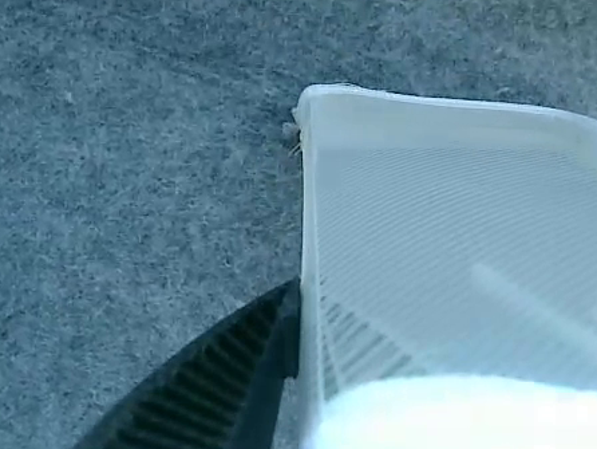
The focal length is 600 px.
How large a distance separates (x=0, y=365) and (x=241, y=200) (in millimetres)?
123

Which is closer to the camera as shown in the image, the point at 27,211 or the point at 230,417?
the point at 230,417

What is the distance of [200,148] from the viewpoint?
0.26 meters

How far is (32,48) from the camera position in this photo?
0.873ft

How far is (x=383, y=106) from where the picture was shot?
9.98 inches

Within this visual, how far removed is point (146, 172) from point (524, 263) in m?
0.16

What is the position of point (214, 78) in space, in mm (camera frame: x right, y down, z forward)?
(-36, -63, 264)

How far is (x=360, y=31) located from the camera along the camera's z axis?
263 mm

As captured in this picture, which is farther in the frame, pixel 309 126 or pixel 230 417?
pixel 309 126

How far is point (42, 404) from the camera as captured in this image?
26.2cm

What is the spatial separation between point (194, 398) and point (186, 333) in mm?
165

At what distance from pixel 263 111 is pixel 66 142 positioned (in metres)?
0.09

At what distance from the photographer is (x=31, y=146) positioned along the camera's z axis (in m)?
0.27

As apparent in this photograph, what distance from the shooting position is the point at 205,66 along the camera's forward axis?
0.26 meters

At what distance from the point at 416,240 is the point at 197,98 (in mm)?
114

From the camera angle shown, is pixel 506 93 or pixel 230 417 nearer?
pixel 230 417

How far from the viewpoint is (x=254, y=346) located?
118 mm

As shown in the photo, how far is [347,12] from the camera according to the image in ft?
0.86

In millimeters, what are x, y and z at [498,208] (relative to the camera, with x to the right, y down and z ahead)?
(79, -6, 237)

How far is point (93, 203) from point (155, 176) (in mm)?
29

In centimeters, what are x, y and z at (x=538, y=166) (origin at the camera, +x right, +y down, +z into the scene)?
(10.0, -2.4, 24.8)
